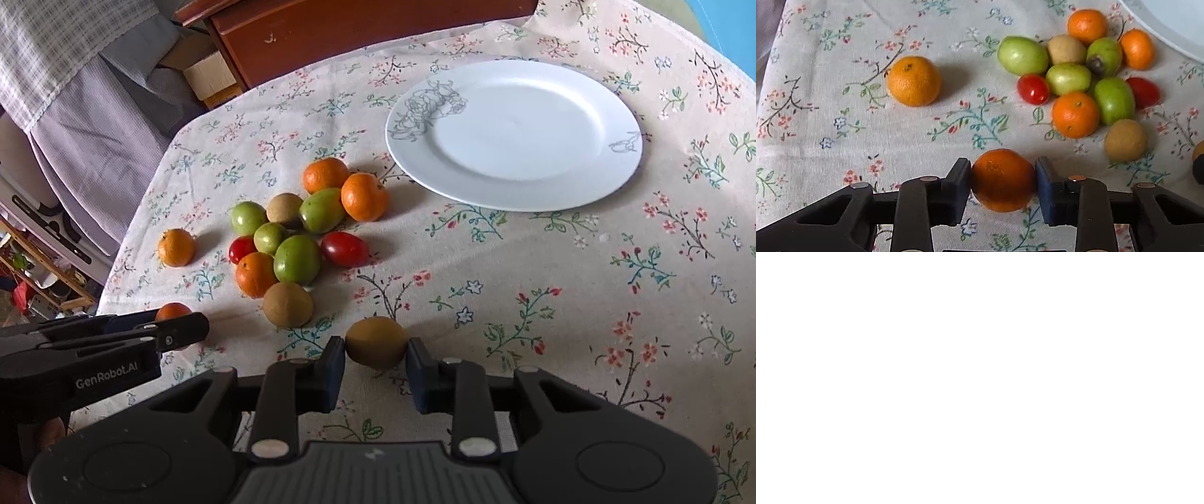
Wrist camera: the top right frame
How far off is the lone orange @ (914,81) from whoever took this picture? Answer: 7 inches.
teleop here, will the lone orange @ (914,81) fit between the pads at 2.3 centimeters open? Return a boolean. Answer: False
